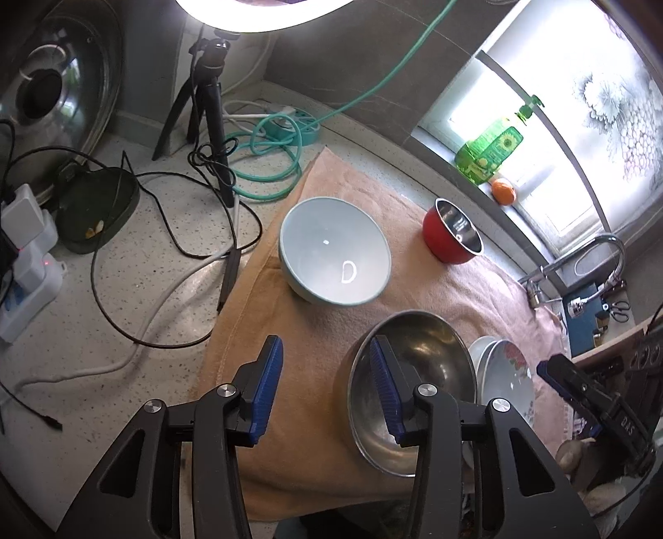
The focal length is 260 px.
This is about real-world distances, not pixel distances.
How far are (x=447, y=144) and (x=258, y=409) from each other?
0.705 meters

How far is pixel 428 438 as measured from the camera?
5.8 centimetres

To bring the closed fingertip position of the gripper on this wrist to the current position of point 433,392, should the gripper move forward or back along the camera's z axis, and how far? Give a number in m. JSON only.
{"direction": "back", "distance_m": 0.054}

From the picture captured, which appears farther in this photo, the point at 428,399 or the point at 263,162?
the point at 263,162

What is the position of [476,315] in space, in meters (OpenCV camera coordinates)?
(0.236, 0.062, 0.350)

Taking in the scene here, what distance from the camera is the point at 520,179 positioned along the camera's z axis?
1.842ft

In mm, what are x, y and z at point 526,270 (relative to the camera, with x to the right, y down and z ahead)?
(633, -16, 625)

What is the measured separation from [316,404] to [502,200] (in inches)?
25.15

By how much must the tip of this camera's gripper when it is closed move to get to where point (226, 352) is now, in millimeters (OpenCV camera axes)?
(-84, 30, 66)

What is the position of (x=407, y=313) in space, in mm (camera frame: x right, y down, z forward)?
(67, 31, 203)

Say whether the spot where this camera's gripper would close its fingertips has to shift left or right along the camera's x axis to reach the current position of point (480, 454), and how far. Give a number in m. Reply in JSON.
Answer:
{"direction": "right", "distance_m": 0.051}

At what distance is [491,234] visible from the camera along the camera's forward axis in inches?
23.00

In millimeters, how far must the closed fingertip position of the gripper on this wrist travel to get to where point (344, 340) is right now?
126

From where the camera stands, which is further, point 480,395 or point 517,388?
point 517,388

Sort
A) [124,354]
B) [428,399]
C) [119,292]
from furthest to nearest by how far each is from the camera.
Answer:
[119,292]
[124,354]
[428,399]

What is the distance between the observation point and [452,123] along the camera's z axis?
1.692ft

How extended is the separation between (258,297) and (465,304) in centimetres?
29.8

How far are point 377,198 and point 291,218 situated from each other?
211 mm

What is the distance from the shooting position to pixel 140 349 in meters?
0.190

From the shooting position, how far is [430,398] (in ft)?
0.241

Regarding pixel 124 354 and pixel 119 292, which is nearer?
pixel 124 354

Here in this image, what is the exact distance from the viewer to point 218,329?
0.665 ft

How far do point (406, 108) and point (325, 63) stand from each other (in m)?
0.195

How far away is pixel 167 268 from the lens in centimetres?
23.8

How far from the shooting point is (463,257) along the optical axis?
34.0 centimetres

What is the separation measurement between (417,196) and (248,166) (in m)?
0.359

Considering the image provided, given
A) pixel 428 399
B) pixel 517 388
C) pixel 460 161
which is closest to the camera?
pixel 428 399
